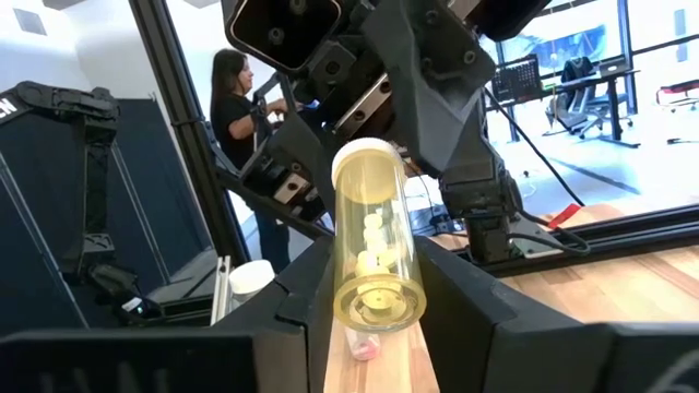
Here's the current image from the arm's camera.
Operator: Tell me how far into the scene the vial @ (379, 304) sits, measured from the camera. Answer in centimetres. Round it. Say it as you would aloud.
Robot: Nine centimetres.
Operator: Any idea how wide the vial @ (379, 304) is? Answer in centimetres. Round it. Say it as you would aloud.
Robot: Two centimetres.
